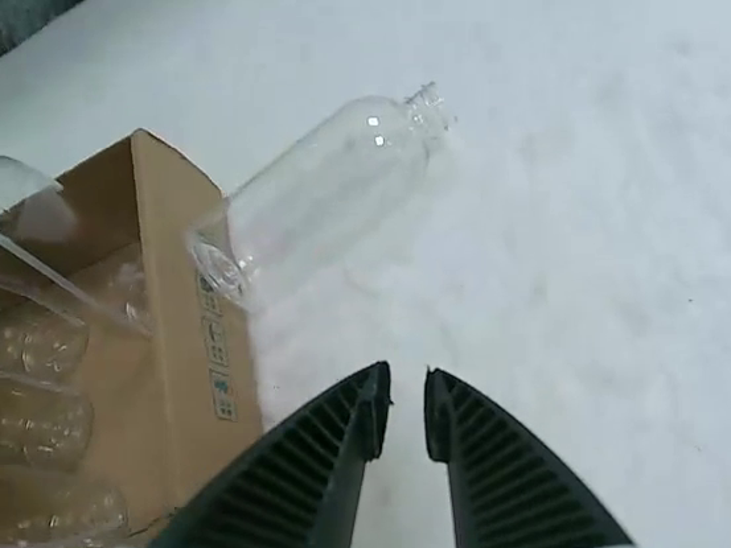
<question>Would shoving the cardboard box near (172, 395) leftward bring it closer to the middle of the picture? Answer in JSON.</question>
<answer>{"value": "no"}</answer>
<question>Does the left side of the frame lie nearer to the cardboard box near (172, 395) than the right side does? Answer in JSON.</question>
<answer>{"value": "yes"}</answer>
